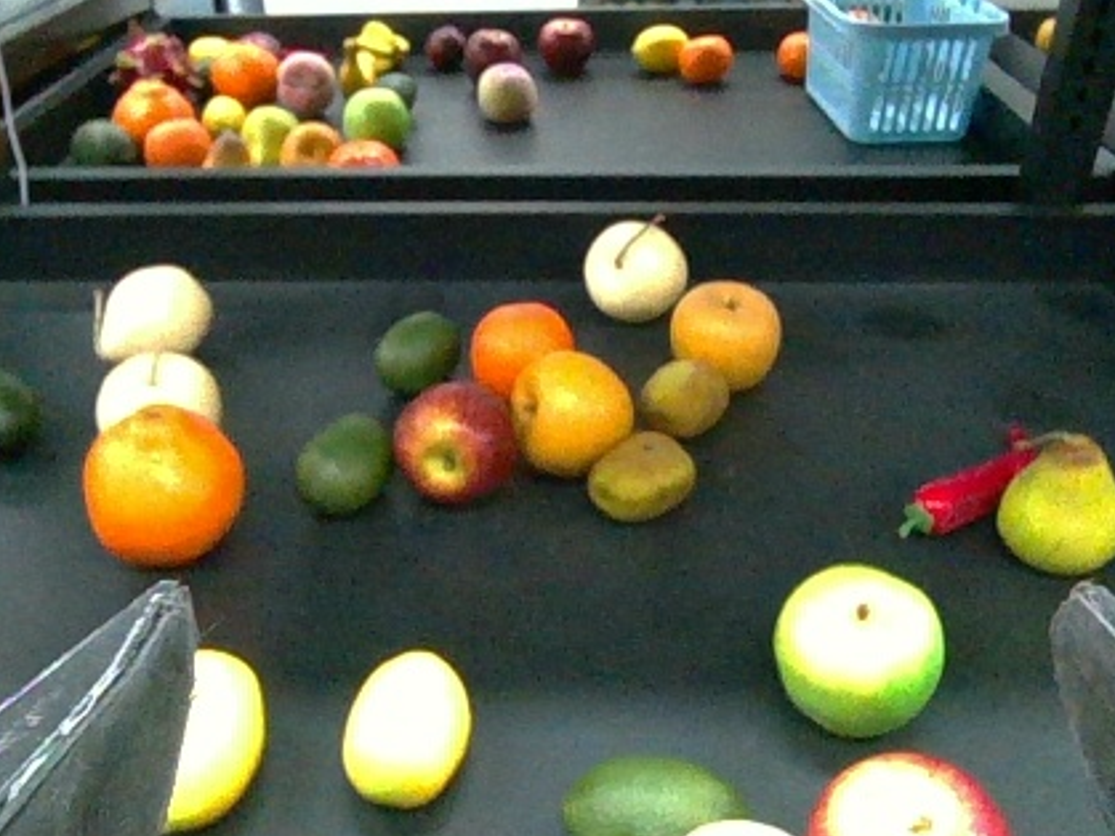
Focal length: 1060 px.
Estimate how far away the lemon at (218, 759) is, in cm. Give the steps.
Actual span ≈ 7.8 cm
Endpoints: (207, 823), (238, 658)
Span in the image = √((238 − 207)² + (823 − 658)²) = 168 px
Depth = focal length × actual span / span in the image = 1060 × 7.8 / 168 = 49.2 cm
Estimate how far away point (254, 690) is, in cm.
52.6
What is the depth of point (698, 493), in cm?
72.6
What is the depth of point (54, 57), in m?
1.572
